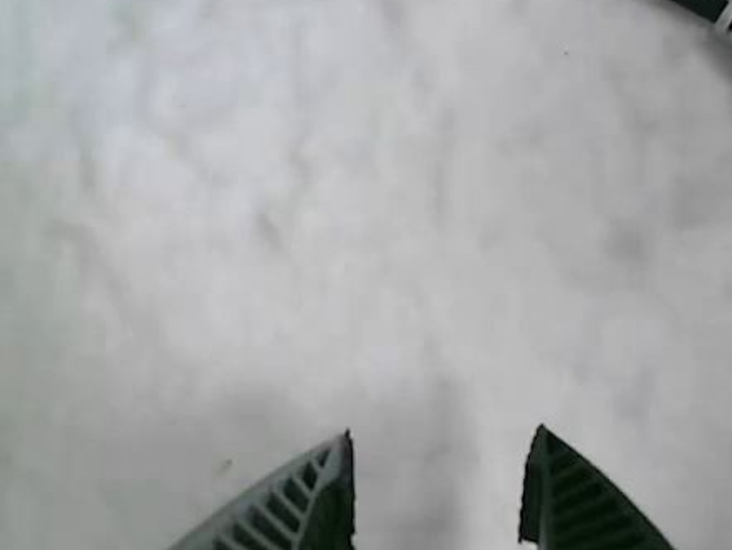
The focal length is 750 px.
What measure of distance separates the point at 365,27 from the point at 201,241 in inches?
1.93

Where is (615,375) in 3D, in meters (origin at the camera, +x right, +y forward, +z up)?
(0.042, 0.127, -0.017)

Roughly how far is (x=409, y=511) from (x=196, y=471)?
0.037 meters

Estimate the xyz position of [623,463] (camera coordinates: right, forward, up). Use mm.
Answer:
(43, 124, -32)

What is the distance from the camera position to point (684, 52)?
0.446 feet

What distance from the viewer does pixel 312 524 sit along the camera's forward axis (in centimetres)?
10.2

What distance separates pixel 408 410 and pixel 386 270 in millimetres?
25

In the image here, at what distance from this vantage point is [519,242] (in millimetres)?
132

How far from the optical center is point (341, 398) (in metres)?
0.129

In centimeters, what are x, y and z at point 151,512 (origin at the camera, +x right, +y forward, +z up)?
(-3.6, 12.7, -4.0)

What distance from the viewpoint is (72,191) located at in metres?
0.139

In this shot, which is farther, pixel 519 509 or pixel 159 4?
pixel 159 4

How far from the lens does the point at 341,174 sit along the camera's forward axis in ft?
0.446

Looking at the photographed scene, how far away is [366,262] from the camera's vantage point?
0.133 metres

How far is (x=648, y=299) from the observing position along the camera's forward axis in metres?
0.129

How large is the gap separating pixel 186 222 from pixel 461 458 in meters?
0.064

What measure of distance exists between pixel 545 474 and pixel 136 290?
3.00 inches

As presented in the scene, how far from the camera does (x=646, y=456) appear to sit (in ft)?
0.408

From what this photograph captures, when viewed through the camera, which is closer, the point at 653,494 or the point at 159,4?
the point at 653,494

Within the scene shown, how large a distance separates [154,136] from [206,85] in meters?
0.013
